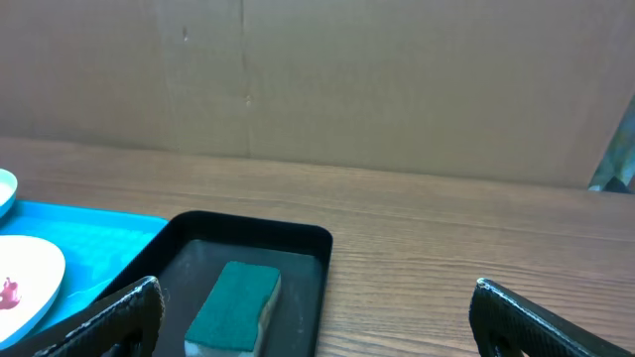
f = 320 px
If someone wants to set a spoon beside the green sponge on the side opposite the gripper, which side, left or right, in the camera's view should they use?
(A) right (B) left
(B) left
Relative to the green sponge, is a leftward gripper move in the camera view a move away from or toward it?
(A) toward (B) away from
(A) toward
